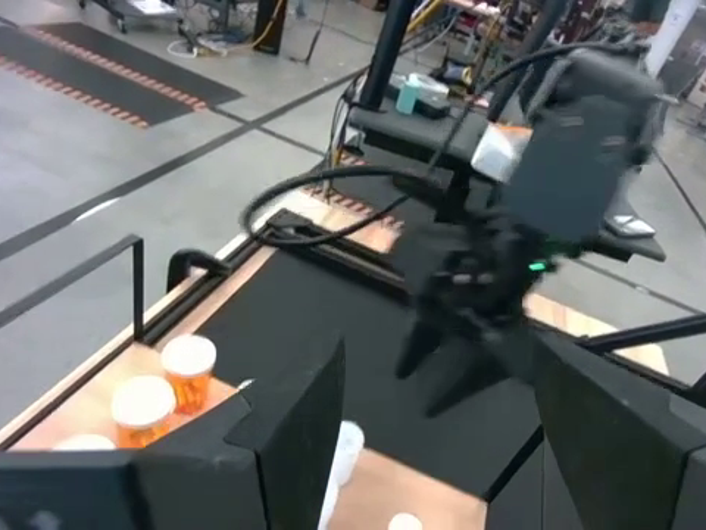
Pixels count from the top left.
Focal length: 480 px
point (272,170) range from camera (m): 2.726
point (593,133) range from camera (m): 0.234
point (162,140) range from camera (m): 2.665
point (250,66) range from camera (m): 3.882
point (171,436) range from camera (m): 0.064
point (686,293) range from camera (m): 2.740
